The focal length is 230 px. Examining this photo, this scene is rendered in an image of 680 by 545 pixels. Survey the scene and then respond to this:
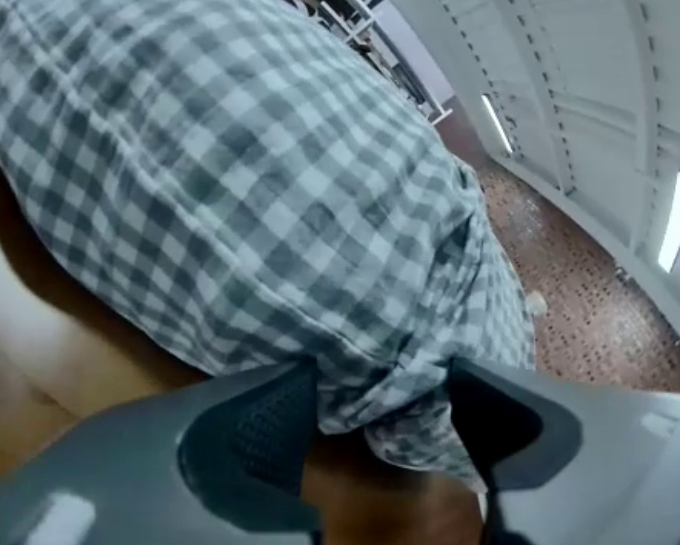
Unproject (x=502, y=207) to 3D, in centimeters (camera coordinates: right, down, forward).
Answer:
(283.2, -113.7, 336.5)

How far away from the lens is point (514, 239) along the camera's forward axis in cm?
297.0

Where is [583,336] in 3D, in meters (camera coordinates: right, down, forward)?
(2.753, 0.828, 1.775)

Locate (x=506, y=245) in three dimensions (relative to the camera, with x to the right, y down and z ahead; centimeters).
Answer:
(258.0, -39.1, 302.4)

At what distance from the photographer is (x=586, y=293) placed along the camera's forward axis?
1915mm

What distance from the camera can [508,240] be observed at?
119.51 inches

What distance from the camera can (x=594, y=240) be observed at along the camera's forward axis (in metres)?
2.027

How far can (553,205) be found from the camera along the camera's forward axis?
2677 mm

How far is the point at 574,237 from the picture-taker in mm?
2268

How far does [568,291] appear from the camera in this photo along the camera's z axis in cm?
210.4

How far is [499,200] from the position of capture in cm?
344.9

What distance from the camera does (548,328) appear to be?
7.002ft
